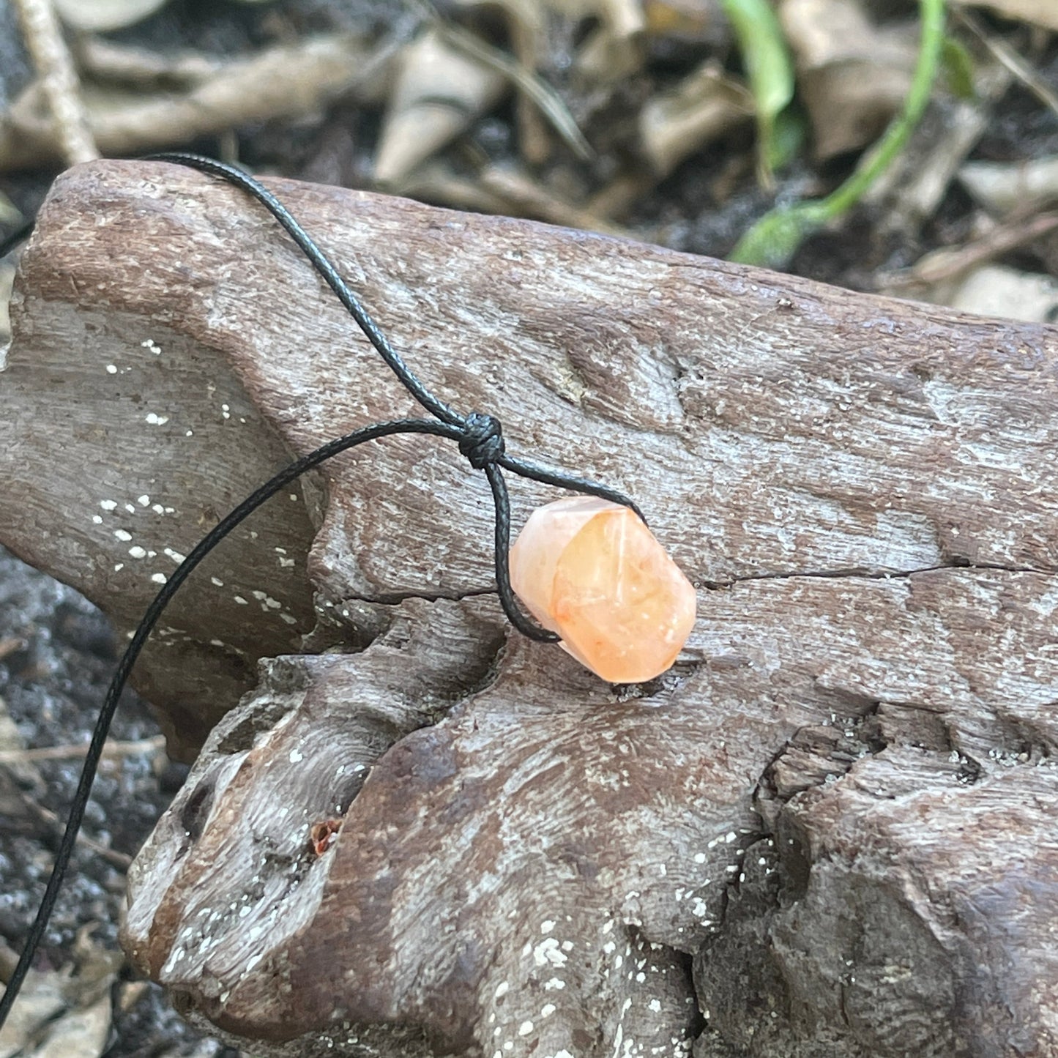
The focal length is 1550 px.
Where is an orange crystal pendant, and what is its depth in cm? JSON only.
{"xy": [603, 587], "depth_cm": 14.2}
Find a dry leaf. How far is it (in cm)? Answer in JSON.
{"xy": [432, 104], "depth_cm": 25.6}
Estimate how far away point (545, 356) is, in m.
0.158
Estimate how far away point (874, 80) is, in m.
0.246
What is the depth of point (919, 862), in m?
0.139
